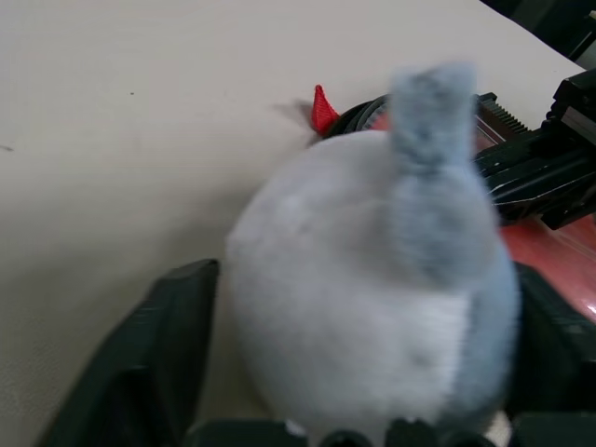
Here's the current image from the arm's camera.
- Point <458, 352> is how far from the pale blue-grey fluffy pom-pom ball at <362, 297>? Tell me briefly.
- Around 1.9 cm.
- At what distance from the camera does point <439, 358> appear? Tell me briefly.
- The depth is 6.2 cm.
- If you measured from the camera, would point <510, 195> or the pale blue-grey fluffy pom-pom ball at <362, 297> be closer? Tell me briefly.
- The pale blue-grey fluffy pom-pom ball at <362, 297> is closer.
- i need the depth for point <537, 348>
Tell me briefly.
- Estimated at 7.1 cm.
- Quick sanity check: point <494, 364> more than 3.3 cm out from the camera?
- Yes
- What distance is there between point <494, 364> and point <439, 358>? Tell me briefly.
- Around 1.5 cm.
